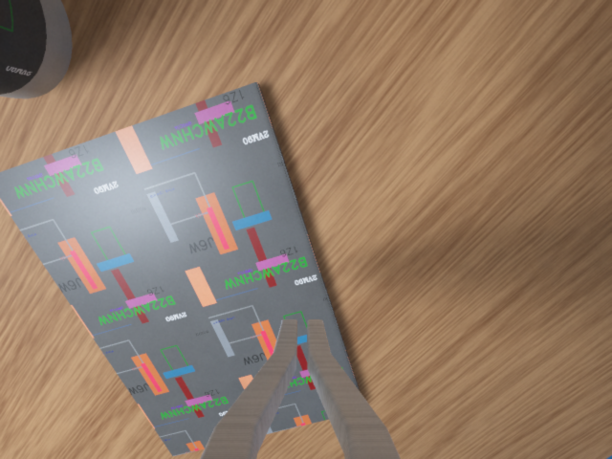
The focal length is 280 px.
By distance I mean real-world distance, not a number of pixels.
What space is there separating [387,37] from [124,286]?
211mm

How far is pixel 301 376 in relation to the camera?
20.1 centimetres

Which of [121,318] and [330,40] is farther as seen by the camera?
[121,318]

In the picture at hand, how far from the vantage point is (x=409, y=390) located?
21.8cm

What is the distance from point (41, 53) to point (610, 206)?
0.32 metres

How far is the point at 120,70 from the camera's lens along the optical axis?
0.15 m

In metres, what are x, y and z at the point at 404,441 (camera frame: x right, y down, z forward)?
(0.084, 0.181, 0.236)

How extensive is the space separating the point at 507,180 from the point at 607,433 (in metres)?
0.25

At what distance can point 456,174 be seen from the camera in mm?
165

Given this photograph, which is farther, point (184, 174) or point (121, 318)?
point (121, 318)

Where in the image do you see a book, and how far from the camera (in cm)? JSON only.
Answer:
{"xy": [183, 259], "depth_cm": 17.1}

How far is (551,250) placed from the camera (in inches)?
7.13

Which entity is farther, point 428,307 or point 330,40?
point 428,307

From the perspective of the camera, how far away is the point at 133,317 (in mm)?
184

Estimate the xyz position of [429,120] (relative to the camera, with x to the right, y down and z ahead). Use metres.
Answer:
(0.070, -0.062, 0.155)

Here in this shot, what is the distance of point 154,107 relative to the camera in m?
0.15

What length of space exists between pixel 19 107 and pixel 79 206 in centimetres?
6.0

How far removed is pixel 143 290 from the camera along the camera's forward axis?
177 millimetres
